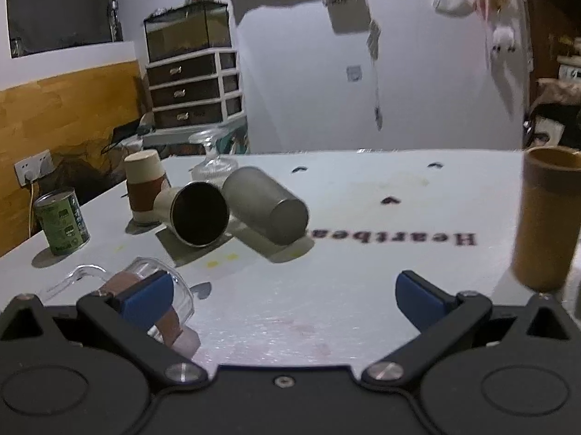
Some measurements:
**Which side of the tall brown cylinder at (556, 179), left or right, should a spoon go if it must sit between the tall brown cylinder at (556, 179) and the grey steel cup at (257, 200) in the picture?**
left

**After trading the spots of the tall brown cylinder at (556, 179) and the grey steel cup, which way would the tall brown cylinder at (556, 179) have moved in the picture, left or right?**
left

**Consider two claims. First: the tall brown cylinder at (556, 179) is farther from the lens than the grey steel cup. Second: the grey steel cup is farther from the lens than the tall brown cylinder at (556, 179). Which one is correct, the second claim or the first claim?**
the second claim

**If the two objects were actually the same size, which would look smaller in the image, the tall brown cylinder at (556, 179) or the grey steel cup?**
the grey steel cup

